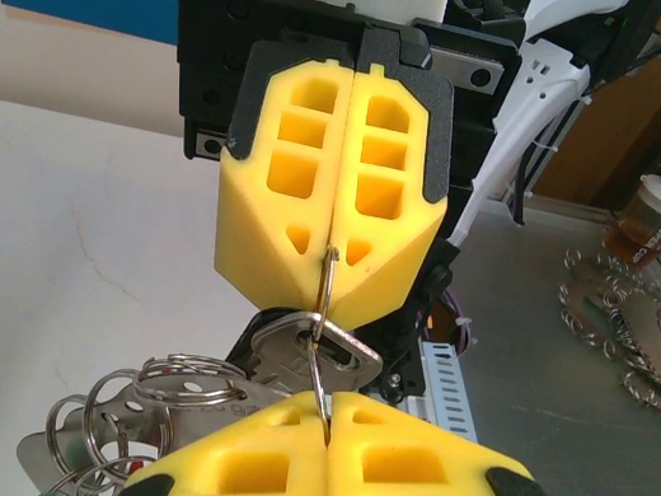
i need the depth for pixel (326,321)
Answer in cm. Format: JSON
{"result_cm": 9.4}
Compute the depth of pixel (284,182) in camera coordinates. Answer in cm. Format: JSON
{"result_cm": 10.9}
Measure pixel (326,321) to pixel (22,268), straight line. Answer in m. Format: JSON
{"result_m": 0.514}
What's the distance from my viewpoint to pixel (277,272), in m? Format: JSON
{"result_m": 0.098}
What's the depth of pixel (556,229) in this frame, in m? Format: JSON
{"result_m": 0.820}
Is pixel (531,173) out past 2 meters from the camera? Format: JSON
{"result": false}
